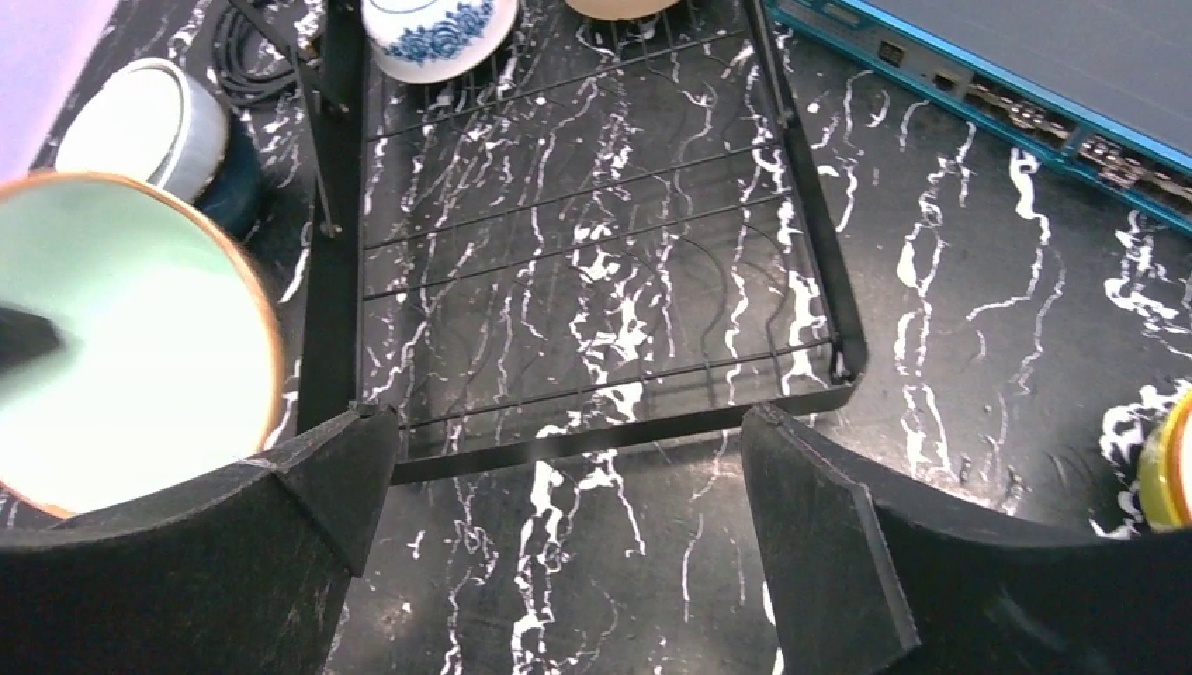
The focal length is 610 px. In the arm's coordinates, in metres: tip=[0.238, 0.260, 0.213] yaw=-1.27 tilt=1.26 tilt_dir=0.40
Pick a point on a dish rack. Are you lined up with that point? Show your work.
Dish rack: pixel (585, 294)
Going straight down, the gripper lands at: (681, 503)
Offset right in the picture: about -0.053 m
Offset up in the picture: about 0.130 m
Picture right, in the arm's axes = (cos(yaw), sin(yaw)) = (cos(-1.27), sin(-1.27)) = (0.296, -0.955)
Picture up, in the arm's axes = (-sin(yaw), cos(yaw)) = (0.955, 0.296)
Move = offset right * picture right + offset up * picture up = -0.053 * (0.296, -0.955) + 0.130 * (0.955, 0.296) = (0.108, 0.089) m
Target = tip + move = (0.238, 0.260) + (0.108, 0.089) = (0.346, 0.349) m
Distance to move = sqrt(0.108^2 + 0.089^2) = 0.140 m
Lined up (within 0.02 m)? 0.140 >= 0.02, so no
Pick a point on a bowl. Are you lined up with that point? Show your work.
Bowl: pixel (432, 35)
Going straight down, the gripper lands at: (681, 503)
Offset right in the picture: about -0.142 m
Offset up in the picture: about 0.306 m
Picture right, in the arm's axes = (cos(yaw), sin(yaw)) = (cos(-1.27), sin(-1.27)) = (0.296, -0.955)
Picture up, in the arm's axes = (-sin(yaw), cos(yaw)) = (0.955, 0.296)
Move = offset right * picture right + offset up * picture up = -0.142 * (0.296, -0.955) + 0.306 * (0.955, 0.296) = (0.250, 0.226) m
Target = tip + move = (0.238, 0.260) + (0.250, 0.226) = (0.488, 0.486) m
Distance to move = sqrt(0.250^2 + 0.226^2) = 0.337 m
Lined up (within 0.02 m)? 0.337 >= 0.02, so no
